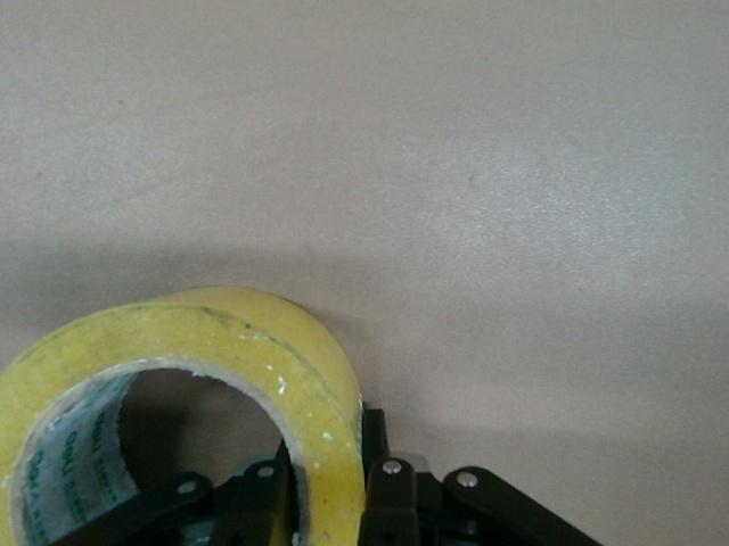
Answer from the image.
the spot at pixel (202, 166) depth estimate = 0.151 metres
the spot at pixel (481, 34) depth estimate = 0.148 metres
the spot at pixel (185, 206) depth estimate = 0.151 metres
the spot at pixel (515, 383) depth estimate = 0.155 metres
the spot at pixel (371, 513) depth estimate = 0.093 metres
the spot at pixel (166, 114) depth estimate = 0.151 metres
